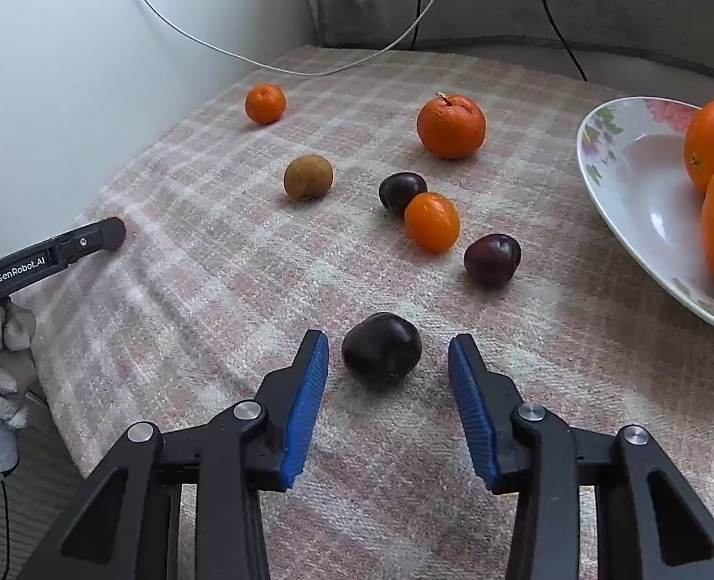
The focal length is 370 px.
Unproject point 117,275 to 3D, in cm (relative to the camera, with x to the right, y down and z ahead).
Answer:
(-16.3, -0.5, 20.9)

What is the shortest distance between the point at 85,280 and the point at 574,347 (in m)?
0.303

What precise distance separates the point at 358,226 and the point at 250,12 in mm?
374

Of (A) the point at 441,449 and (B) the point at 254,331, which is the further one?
(B) the point at 254,331

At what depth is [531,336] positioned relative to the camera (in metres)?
0.126

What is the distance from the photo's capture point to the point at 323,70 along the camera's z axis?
34.3 cm

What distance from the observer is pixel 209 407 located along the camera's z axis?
140mm

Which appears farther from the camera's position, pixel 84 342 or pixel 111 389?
pixel 84 342

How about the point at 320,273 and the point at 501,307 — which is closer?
the point at 501,307

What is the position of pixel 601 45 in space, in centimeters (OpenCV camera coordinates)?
(22.6, -22.2, 22.4)

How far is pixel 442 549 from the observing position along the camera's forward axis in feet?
0.302

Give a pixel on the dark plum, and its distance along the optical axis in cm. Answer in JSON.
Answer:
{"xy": [380, 359], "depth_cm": 11.7}

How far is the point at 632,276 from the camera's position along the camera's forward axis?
0.129 m

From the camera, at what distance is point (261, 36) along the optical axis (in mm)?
374

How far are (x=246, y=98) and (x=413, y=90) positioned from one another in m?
0.146

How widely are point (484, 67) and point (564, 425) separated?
0.318 m

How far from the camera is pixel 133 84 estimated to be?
0.946 feet

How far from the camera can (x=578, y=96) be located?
0.222 meters
